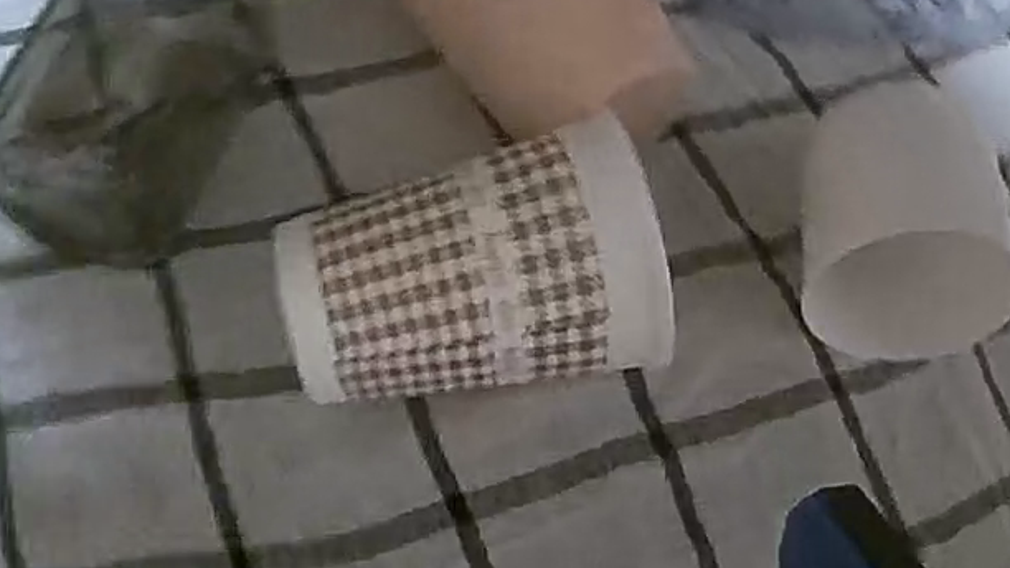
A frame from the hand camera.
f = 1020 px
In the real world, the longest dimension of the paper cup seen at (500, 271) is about 0.093 m.
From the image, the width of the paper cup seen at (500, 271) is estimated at 0.055 m.
